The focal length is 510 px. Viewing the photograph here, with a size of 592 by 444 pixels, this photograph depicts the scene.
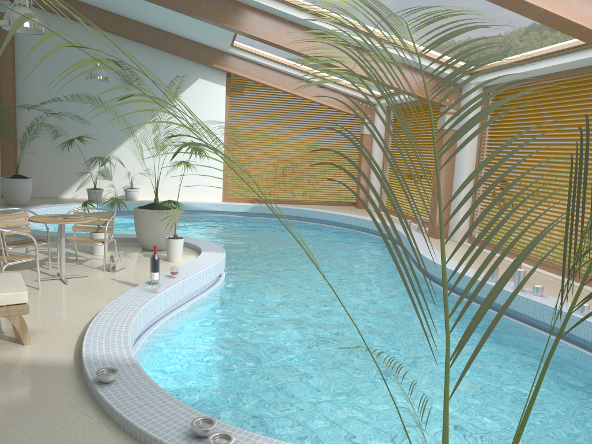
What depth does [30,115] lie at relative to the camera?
13471mm

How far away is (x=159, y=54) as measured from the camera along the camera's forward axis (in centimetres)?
1386

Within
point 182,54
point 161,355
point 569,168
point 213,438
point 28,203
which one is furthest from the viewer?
point 182,54

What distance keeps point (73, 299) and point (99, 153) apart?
9.57 meters

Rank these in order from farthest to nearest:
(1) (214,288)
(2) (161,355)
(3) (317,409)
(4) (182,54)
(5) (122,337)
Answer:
1. (4) (182,54)
2. (1) (214,288)
3. (2) (161,355)
4. (5) (122,337)
5. (3) (317,409)

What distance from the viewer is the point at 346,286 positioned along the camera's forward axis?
289 inches

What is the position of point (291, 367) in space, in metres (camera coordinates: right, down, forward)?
(-0.04, 1.28, 4.51)

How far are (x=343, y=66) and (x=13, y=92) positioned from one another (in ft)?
29.1

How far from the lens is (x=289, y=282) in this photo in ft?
24.2

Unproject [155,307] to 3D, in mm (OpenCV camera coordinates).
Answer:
(-1432, 867, 5215)

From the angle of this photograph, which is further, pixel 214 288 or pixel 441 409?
pixel 214 288

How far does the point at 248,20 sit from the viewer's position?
910 centimetres

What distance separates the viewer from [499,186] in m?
9.58

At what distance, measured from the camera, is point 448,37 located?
1399mm

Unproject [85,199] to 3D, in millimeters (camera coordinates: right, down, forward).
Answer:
(-5686, -601, 13834)

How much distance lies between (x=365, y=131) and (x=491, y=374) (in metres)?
11.1

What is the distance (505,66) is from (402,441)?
7.10 metres

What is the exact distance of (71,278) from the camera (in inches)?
238

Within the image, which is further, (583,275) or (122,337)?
(583,275)

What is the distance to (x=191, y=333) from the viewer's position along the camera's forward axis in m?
5.20

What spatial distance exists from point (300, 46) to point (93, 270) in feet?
17.9

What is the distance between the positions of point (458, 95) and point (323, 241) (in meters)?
3.99

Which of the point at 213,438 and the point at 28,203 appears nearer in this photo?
the point at 213,438
